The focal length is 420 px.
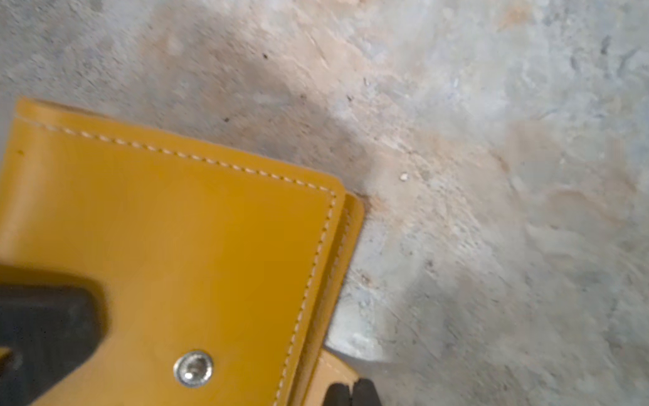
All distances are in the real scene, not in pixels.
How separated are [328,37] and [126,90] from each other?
72mm

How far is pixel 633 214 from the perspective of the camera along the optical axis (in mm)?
99

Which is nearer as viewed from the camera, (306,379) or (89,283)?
(89,283)

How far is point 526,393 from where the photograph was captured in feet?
0.360

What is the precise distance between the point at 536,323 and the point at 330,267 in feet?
0.177

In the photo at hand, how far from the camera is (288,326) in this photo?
0.108 metres

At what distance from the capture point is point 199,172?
0.094 metres

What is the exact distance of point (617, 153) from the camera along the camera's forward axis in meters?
0.098

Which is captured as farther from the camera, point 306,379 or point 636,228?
point 306,379

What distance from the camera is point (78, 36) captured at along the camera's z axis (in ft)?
0.482

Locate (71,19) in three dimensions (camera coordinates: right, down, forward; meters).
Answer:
(-0.089, -0.061, 0.147)

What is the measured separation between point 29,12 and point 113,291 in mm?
117

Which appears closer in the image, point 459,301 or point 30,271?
point 30,271

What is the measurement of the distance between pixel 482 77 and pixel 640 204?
0.047m

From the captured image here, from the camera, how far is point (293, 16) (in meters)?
0.121

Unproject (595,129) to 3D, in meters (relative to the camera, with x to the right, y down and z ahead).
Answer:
(0.067, -0.017, 0.100)

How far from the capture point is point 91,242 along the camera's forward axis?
0.092 meters

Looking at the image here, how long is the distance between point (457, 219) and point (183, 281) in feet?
0.227

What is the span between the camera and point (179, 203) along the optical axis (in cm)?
9.4

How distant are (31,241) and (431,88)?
0.097 metres

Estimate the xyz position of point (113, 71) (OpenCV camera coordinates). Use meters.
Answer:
(-0.071, -0.042, 0.143)
